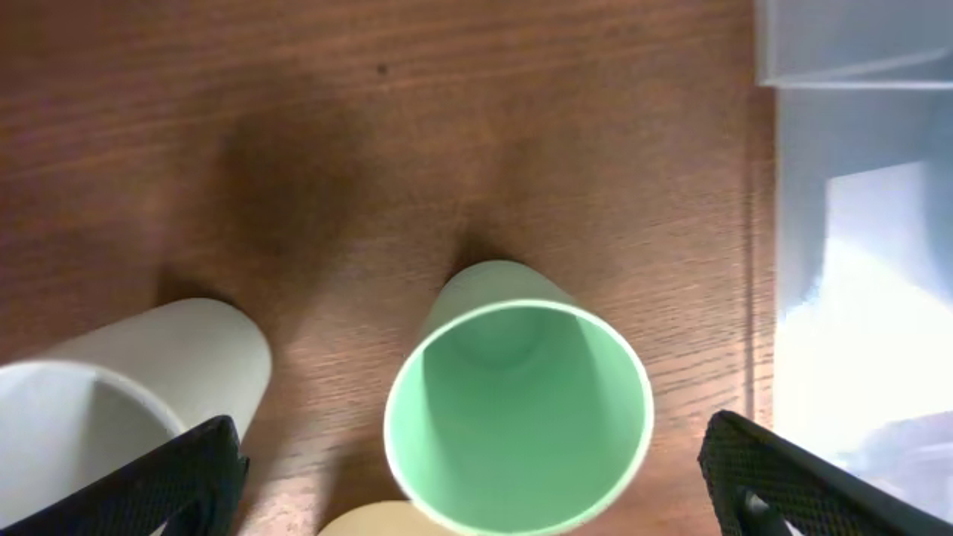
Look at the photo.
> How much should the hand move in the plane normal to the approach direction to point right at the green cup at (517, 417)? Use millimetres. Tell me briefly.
Shift 17 mm right and 67 mm down.
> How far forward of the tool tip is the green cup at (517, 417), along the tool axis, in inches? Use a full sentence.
The along-axis distance from the fingertips to the green cup at (517, 417) works out to 3.0 in.
